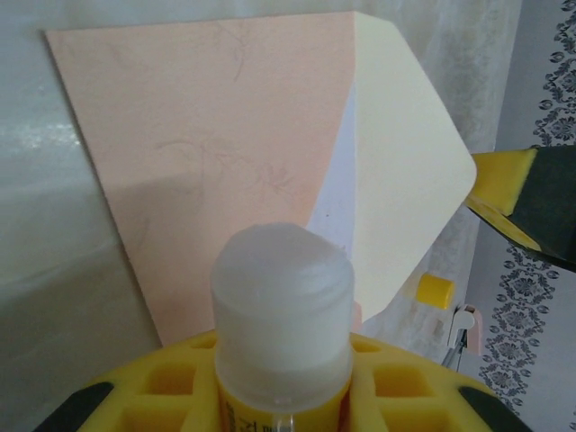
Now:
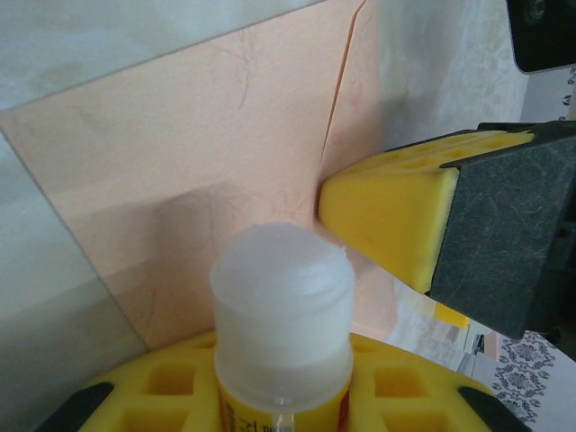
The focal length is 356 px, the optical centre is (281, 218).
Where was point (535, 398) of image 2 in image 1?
[517, 396]
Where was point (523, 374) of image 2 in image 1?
[506, 373]
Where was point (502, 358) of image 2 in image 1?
[486, 357]
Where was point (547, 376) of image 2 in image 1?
[529, 374]
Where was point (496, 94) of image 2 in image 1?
[473, 89]
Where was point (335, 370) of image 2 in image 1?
on the gripper
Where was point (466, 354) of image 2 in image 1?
[450, 349]
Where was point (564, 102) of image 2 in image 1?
[540, 106]
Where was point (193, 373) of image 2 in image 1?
on the gripper
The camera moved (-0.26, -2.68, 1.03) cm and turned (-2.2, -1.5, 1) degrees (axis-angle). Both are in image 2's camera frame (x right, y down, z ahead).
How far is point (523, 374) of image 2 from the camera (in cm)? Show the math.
In image 1: (506, 373)
Lens distortion: small
Corrected for the turn = (506, 373) rotated by (2.2, 1.5, -1) degrees = (518, 355)
Shift in y = 355 − 374 = -19 px
Pixels from centre = 355 − 218 = 137 px
Depth = (focal length × move down − pixels from centre × move ahead) ÷ shift = (356 × (-2.68) − 137 × 1.03) ÷ (-19) = (-954.08 − 141.11) ÷ (-19) = -1095.19 ÷ (-19) = 57.6 cm
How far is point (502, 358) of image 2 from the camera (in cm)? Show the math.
In image 1: (486, 357)
Lens distortion: small
Corrected for the turn = (486, 357) rotated by (2.2, 1.5, -1) degrees = (498, 340)
Shift in y = 340 − 358 = -18 px
Pixels from centre = 340 − 218 = 122 px
Depth = (focal length × move down − pixels from centre × move ahead) ÷ shift = (356 × (-2.68) − 122 × 1.03) ÷ (-18) = (-954.08 − 125.66) ÷ (-18) = -1079.74 ÷ (-18) = 60.0 cm
